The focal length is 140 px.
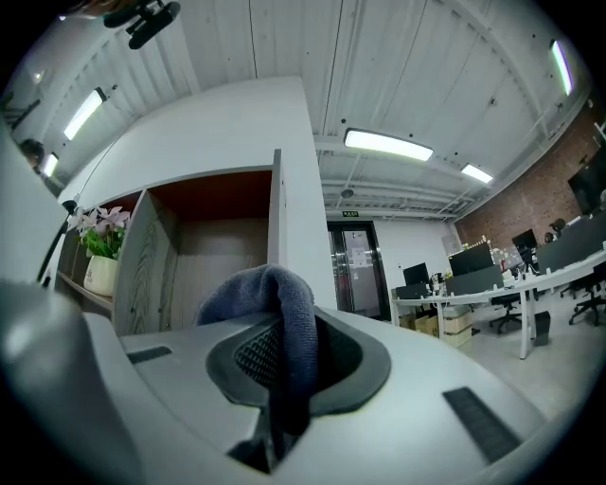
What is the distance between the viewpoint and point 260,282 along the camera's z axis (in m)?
0.10

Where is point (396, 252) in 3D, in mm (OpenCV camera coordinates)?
(2173, 323, 3015)

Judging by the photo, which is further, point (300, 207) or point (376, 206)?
point (376, 206)

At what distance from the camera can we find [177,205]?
0.759ft

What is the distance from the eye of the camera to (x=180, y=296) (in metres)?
0.23

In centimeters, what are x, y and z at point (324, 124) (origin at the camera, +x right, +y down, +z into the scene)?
(25.0, -137.7, 145.3)

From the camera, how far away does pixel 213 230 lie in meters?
0.29

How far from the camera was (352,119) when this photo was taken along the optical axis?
1.38 meters

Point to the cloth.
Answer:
[297,327]

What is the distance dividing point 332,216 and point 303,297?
10.138 ft

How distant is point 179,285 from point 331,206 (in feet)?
9.59

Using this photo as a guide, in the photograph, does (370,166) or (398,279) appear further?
(398,279)

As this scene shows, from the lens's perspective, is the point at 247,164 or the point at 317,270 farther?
the point at 247,164

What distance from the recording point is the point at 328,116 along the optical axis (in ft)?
4.47

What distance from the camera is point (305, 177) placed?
36.2cm

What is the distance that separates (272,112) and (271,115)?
38mm

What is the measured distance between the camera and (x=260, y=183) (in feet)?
0.69

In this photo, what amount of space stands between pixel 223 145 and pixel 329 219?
2874 mm
